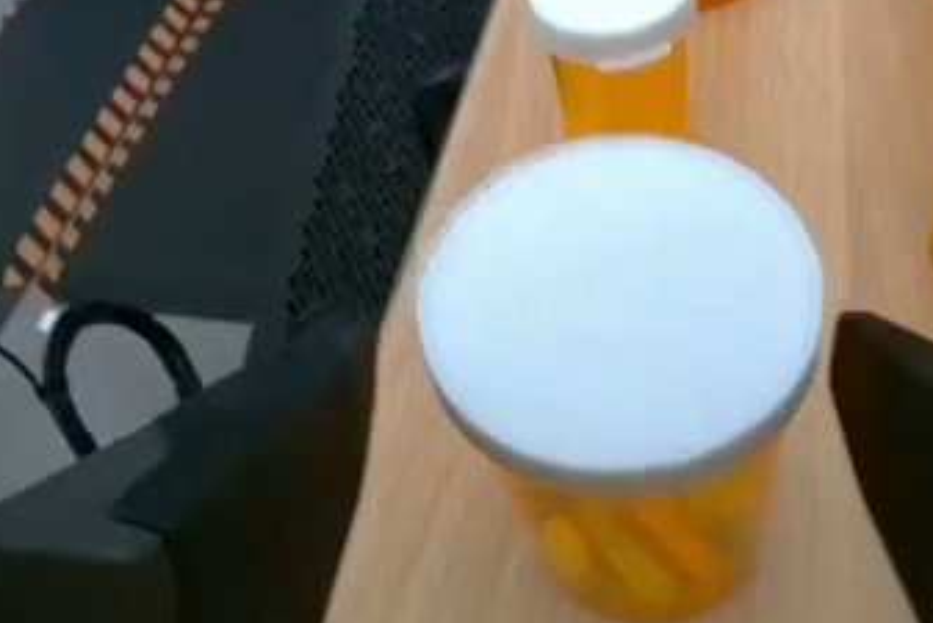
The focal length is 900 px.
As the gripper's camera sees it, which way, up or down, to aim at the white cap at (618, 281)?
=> up
